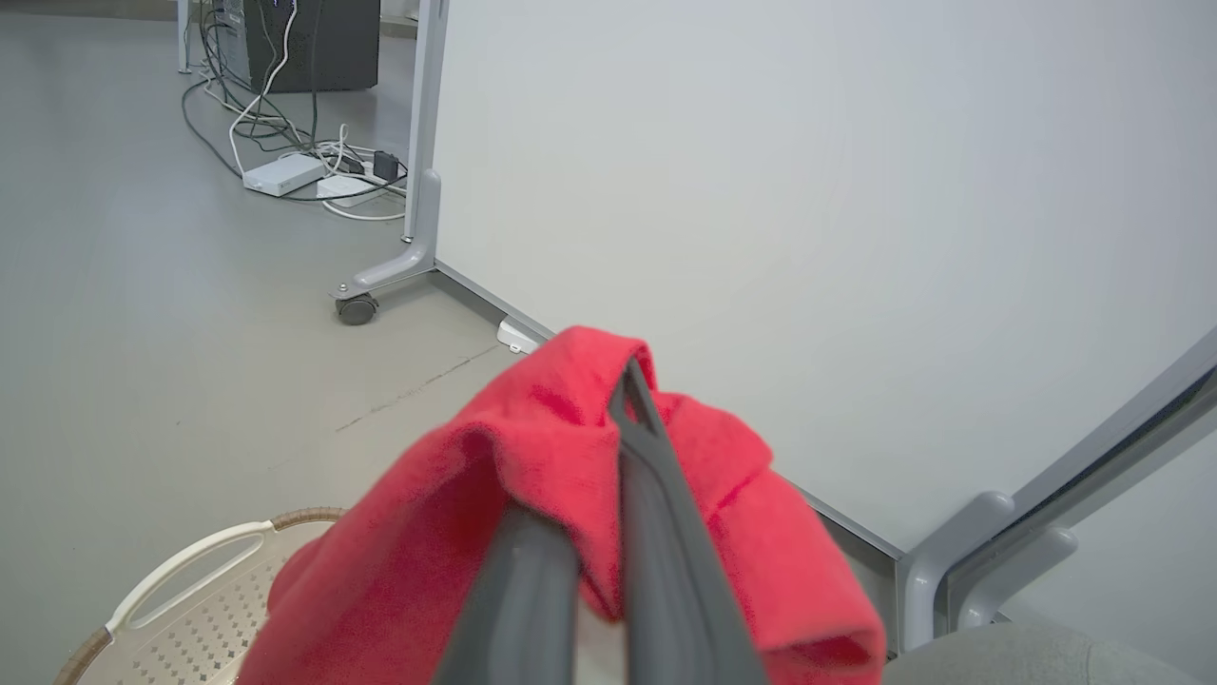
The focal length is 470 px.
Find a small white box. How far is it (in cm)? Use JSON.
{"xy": [298, 169], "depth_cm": 111.8}
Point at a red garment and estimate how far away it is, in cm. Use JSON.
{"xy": [551, 450], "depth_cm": 6.7}
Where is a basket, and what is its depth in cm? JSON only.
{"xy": [179, 645], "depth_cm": 34.1}
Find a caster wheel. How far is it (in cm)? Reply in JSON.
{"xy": [357, 310], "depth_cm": 78.9}
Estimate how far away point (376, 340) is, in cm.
78.9
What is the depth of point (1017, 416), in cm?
51.3
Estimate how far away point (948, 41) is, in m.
0.42
